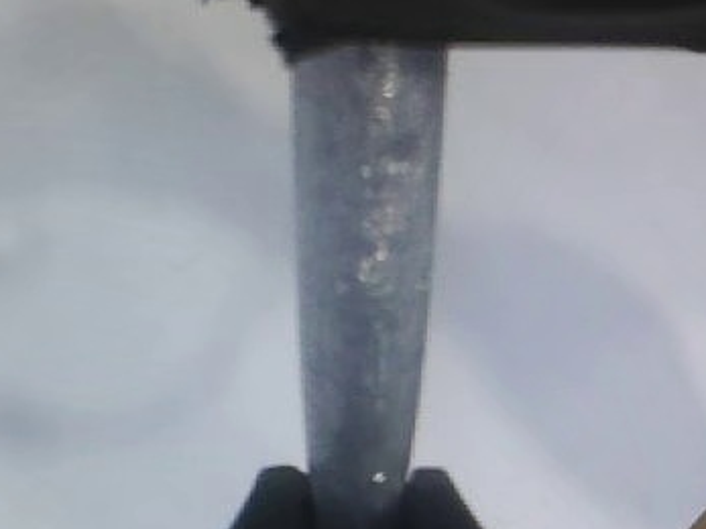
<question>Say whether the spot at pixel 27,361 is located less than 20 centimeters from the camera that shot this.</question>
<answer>no</answer>
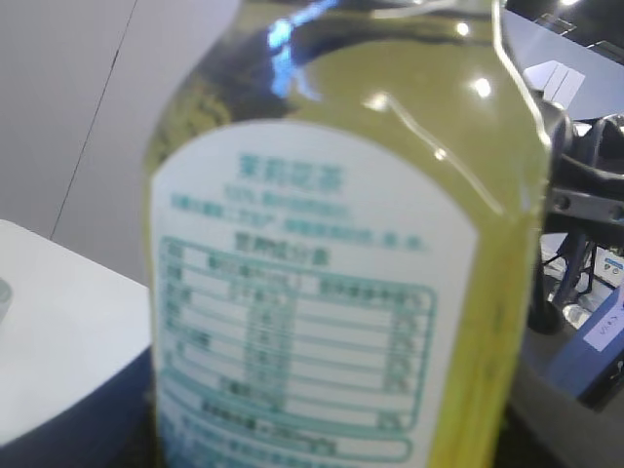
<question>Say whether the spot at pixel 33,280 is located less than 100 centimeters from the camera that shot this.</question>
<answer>yes</answer>
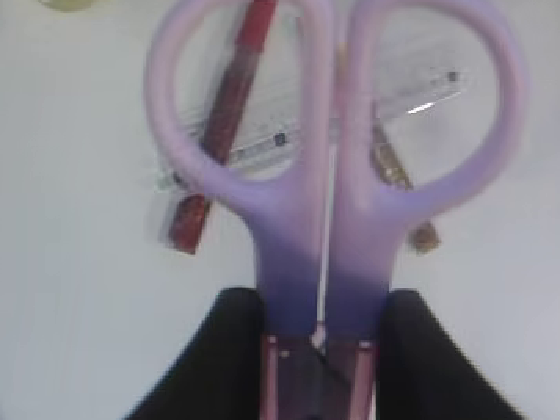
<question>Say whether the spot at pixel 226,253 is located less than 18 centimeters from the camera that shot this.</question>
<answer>no</answer>
